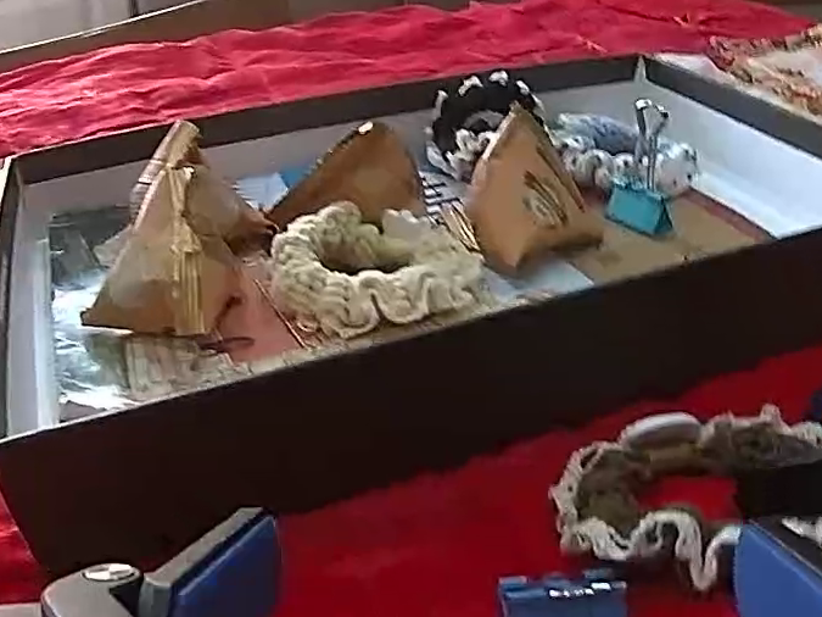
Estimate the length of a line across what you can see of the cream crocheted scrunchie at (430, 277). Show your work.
Actual size: about 6.5 cm
Edge pixels: (271, 286), (459, 243)
Size in the image = sqrt((459 - 271)^2 + (286 - 243)^2) = 193 px
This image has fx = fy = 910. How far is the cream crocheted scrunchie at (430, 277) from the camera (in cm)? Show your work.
Depth = focal length * actual size / size in the image = 910 * 6.5 / 193 = 30.6 cm
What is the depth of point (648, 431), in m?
0.224
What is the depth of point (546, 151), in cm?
32.3
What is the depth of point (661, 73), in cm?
45.1
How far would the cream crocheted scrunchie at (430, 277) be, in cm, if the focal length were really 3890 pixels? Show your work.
Depth = focal length * actual size / size in the image = 3890 * 6.5 / 193 = 131.0 cm
